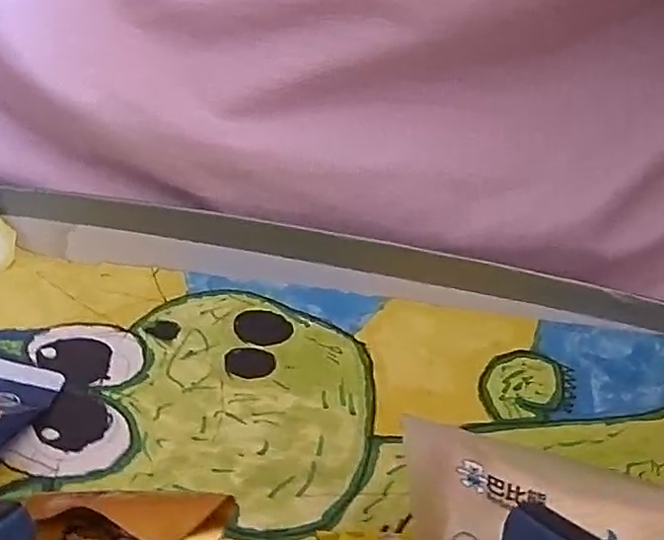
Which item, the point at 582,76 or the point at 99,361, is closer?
the point at 99,361

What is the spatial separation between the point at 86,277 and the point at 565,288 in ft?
0.708

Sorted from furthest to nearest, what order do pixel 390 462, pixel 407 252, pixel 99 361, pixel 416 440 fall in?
1. pixel 407 252
2. pixel 99 361
3. pixel 390 462
4. pixel 416 440

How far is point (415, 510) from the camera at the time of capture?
168 mm

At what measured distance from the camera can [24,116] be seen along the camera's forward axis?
13.22 inches

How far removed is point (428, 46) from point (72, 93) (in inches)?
6.54

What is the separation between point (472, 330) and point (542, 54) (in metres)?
0.134

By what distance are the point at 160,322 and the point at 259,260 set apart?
0.053 meters

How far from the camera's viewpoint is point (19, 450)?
0.747 feet

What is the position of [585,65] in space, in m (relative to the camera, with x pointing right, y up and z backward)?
(0.122, 0.098, -0.327)

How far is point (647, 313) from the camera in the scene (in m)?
0.298

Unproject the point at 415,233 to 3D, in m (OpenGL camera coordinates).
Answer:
(0.037, 0.016, -0.327)

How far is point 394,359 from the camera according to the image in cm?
29.2

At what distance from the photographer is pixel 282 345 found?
295 millimetres

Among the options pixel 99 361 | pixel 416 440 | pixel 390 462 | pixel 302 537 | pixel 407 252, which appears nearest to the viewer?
pixel 416 440

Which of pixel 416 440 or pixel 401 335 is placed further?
pixel 401 335

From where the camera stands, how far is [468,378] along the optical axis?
0.937 ft

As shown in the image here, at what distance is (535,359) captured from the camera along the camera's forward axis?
0.295 m

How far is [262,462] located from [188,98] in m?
0.175

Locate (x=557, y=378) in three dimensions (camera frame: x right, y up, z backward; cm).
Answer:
(9.3, -4.3, -28.8)

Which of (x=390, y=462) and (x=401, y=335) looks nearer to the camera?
(x=390, y=462)

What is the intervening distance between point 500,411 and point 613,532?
0.339 feet

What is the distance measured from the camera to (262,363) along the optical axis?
0.284 m
